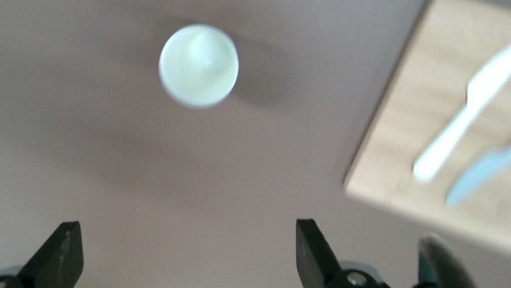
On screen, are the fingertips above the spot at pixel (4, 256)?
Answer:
Yes.
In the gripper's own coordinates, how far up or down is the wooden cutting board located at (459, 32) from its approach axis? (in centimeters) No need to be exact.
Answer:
up 10
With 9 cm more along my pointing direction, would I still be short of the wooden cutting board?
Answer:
Yes.
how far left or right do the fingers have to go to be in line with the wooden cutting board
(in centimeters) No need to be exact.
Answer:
right 26
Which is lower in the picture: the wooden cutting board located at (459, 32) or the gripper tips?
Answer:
The gripper tips.
